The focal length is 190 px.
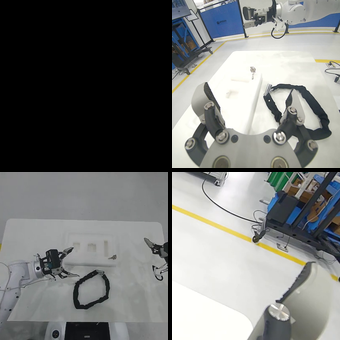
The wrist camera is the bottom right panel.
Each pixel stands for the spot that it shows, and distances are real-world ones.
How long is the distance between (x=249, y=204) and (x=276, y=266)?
1.248m

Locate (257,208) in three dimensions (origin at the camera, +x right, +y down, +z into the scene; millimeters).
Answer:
(7, -638, 2796)

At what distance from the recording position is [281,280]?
67.70 inches

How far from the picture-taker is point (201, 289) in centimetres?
117.7

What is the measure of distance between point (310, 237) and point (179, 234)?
1.427m

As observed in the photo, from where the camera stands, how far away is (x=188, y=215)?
181.5 cm

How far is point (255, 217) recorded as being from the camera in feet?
8.270

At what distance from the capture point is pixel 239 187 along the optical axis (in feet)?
10.541

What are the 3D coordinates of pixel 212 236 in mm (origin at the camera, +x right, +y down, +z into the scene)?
(-392, -166, 1713)

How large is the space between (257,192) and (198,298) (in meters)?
3.211

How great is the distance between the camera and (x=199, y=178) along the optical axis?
9.180 ft

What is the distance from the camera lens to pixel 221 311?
40.7cm

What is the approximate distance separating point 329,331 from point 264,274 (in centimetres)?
58.6

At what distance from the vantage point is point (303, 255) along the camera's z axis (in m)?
2.295

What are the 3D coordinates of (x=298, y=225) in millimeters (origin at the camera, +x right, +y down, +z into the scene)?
(440, -328, 2384)

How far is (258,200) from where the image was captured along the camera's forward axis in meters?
3.077

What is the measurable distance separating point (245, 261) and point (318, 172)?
1.347 m

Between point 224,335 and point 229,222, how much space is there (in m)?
1.806
